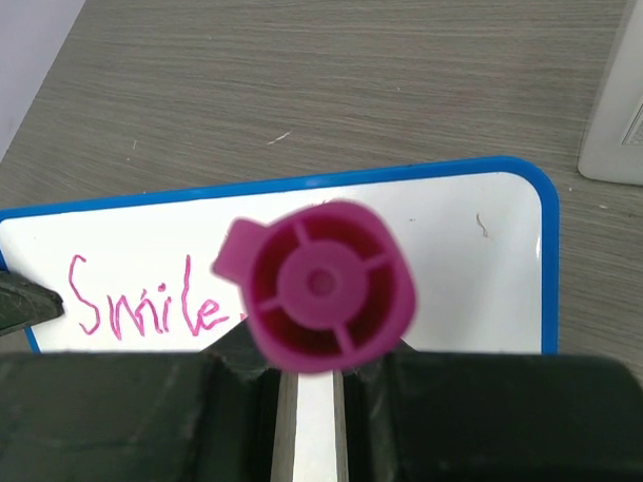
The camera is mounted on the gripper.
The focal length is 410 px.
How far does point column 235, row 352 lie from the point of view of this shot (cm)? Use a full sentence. From where the picture was taken, point column 235, row 352 is about 7.9 cm away.
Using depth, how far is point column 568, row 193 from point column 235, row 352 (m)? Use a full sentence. The segment joining point column 568, row 193 and point column 235, row 352 has a length of 0.259 m.
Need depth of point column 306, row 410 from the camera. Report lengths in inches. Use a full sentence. Seen from the camera, point column 306, row 410 lies at a depth of 8.3 in.
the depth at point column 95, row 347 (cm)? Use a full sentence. The z-distance from the camera to point column 95, row 347 is 24.2 cm.
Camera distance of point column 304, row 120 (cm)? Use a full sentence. The distance from the camera to point column 304, row 120 is 36.5 cm.
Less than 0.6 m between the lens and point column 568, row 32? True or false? True.
